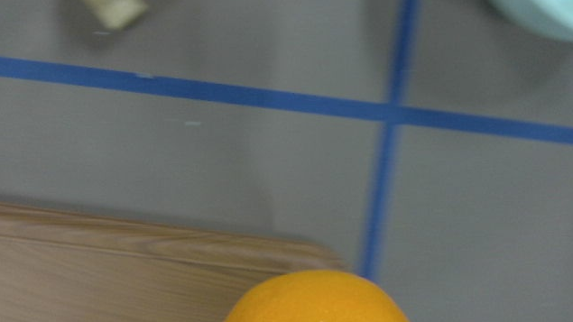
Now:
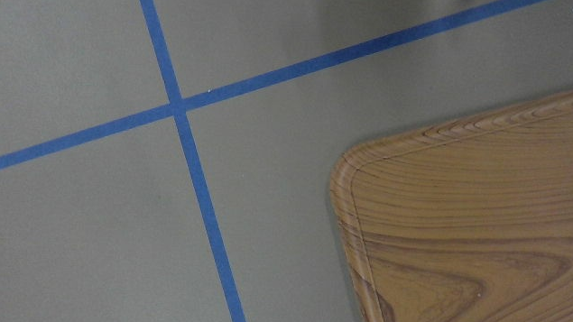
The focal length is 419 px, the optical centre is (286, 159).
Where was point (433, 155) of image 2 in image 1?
out of view
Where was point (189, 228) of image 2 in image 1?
out of view
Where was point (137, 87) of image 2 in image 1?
out of view
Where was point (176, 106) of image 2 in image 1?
out of view
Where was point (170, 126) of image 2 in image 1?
out of view
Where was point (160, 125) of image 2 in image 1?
out of view
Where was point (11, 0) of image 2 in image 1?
out of view
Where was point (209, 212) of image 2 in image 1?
out of view
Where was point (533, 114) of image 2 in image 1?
[67, 237]
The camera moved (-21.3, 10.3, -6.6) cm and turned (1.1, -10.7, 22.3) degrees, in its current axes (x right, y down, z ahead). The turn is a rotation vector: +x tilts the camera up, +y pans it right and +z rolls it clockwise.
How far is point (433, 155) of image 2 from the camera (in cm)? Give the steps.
Same point in image 1: out of view, so can't triangulate
Depth ~ 28.9 cm
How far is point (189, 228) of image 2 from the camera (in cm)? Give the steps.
Same point in image 1: out of view, so can't triangulate
Depth ~ 31.8 cm
